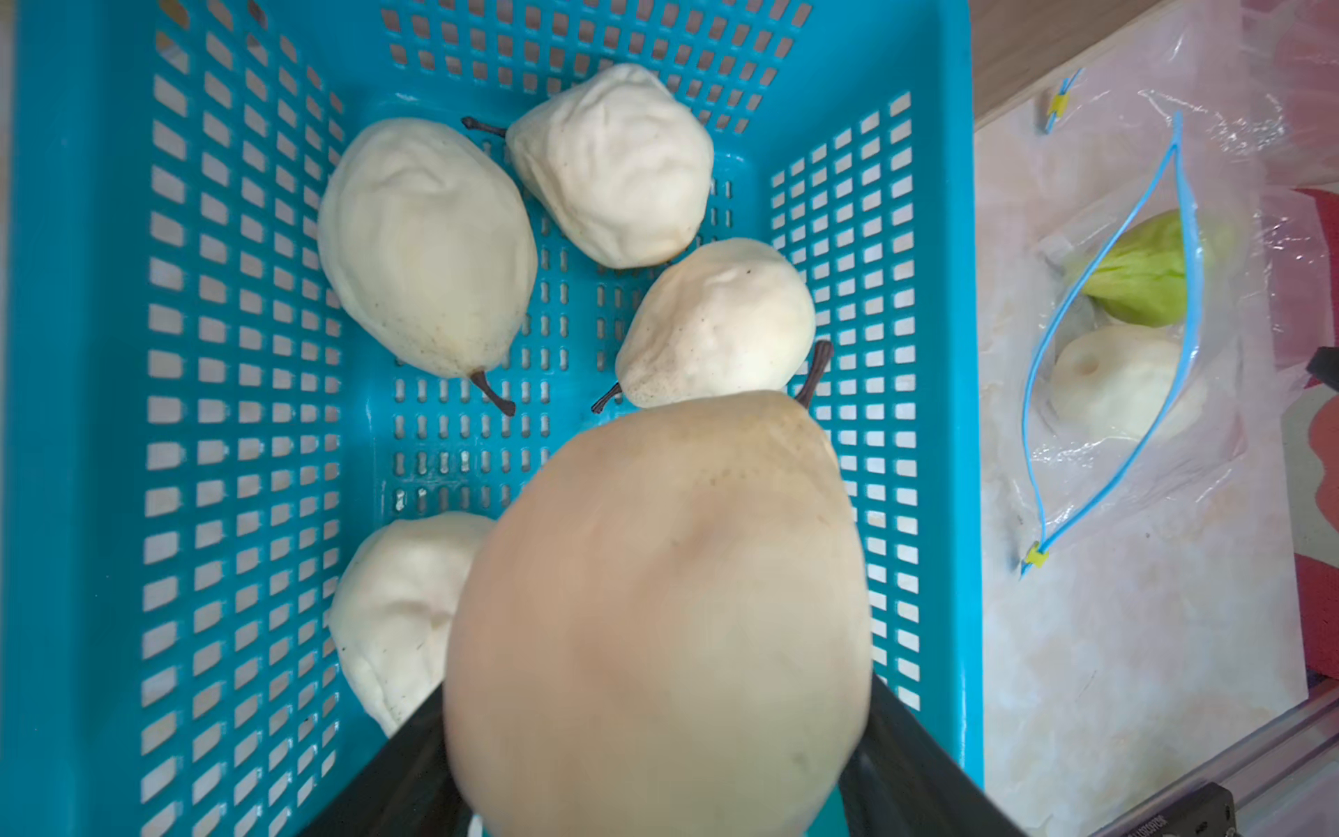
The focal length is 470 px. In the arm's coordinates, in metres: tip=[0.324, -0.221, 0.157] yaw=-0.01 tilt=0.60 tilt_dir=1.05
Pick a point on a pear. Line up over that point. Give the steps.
Pear: pixel (657, 684)
Where the gripper would land: (661, 675)
Error right in the picture ≈ -0.012 m
Error up in the picture ≈ 0.016 m
Picture right, in the arm's axes = (cos(yaw), sin(yaw)) = (cos(-0.01), sin(-0.01)) = (1.000, -0.010)
Picture up, in the arm's axes = (-sin(yaw), cos(yaw)) = (0.010, 1.000)
Move = error right × picture right + error up × picture up = -0.012 × (1.000, -0.010) + 0.016 × (0.010, 1.000) = (-0.012, 0.016) m
New position = tip + move = (0.324, -0.221) + (-0.012, 0.016) = (0.312, -0.205) m
Length of the move = √((-0.012)² + 0.016²) = 0.02000 m
Lined up already (within 0.02 m)? 0.02000 ≥ 0.02, so no
